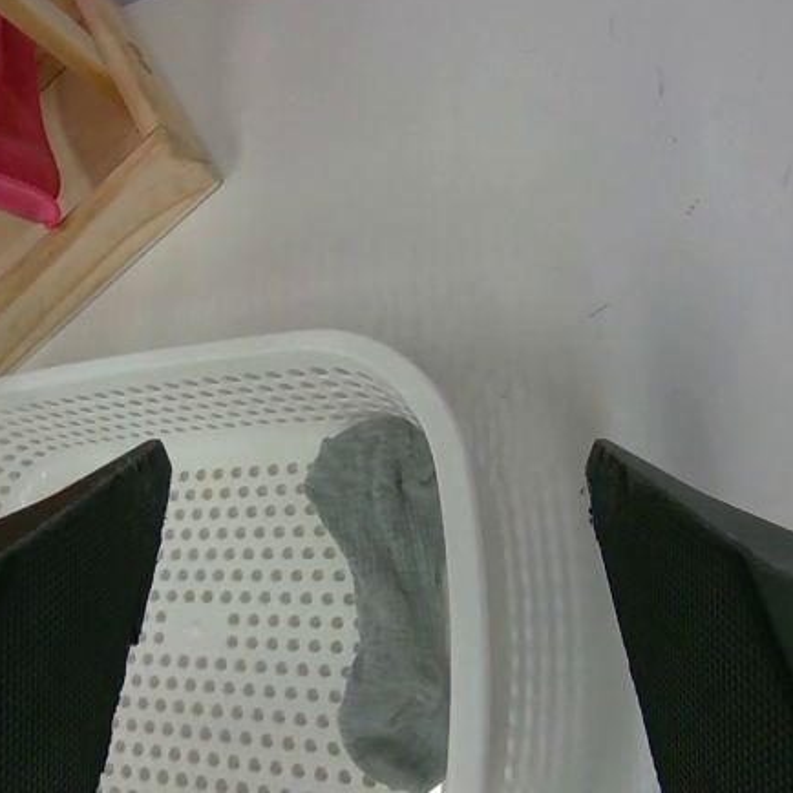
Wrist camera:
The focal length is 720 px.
Question: Should the gripper move to the right or to the left in order to pull away from the perforated white basket @ x=238, y=666?
Answer: Right

Question: Answer up or down. In the frame, which way is the grey sock @ x=373, y=492 from the perforated white basket @ x=238, y=666?
Answer: Up

Question: The grey sock @ x=373, y=492 stays put; if you carried the perforated white basket @ x=238, y=666 there, would you move it right or left across the image?
Answer: Right

